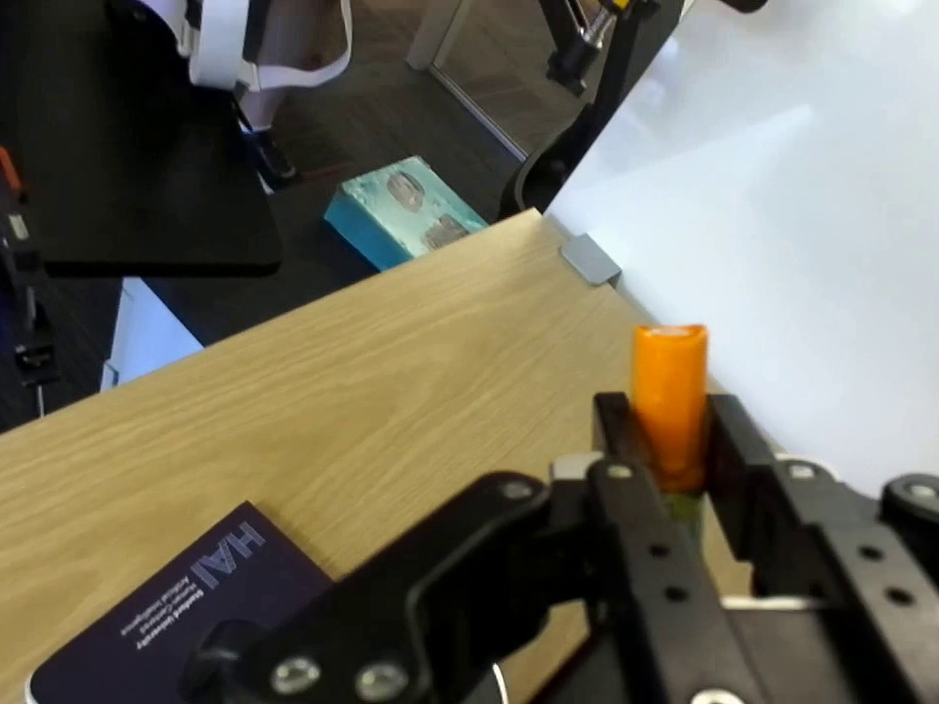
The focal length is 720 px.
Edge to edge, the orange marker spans 1.6 centimetres.
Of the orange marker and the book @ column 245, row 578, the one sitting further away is the book.
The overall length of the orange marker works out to 3.7 centimetres.
